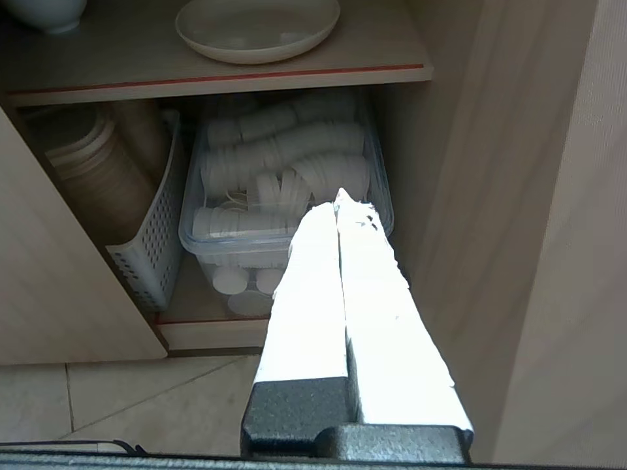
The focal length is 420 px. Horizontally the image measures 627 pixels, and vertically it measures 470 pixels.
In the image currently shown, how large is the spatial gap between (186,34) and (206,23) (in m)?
0.052

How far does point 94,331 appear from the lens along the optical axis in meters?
0.657

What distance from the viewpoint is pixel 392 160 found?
664 mm

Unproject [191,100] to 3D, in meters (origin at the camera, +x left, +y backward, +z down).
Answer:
(0.249, -0.847, -0.272)

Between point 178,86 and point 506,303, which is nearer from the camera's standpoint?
point 506,303

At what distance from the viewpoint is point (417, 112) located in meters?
0.529

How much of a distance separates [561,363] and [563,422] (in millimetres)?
42

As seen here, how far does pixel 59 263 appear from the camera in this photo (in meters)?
0.515

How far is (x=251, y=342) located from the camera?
74.0 cm

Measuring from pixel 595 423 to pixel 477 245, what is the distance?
0.169 m

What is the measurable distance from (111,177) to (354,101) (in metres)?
0.450

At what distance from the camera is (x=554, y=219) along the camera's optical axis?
0.276m

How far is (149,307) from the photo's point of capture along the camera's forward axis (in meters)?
0.753

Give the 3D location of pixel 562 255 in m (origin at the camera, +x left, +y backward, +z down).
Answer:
(-0.160, -0.272, 0.013)

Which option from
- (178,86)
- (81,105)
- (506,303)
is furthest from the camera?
(81,105)

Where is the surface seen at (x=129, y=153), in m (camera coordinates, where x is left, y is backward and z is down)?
(0.295, -0.665, -0.131)

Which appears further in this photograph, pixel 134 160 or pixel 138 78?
pixel 134 160

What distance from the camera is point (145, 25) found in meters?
0.564

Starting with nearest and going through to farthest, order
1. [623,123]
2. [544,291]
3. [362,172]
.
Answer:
[623,123] → [544,291] → [362,172]

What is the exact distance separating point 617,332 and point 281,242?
40.1 cm

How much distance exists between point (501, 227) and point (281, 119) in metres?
0.517

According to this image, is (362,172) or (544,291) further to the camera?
(362,172)

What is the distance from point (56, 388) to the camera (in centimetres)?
76.3
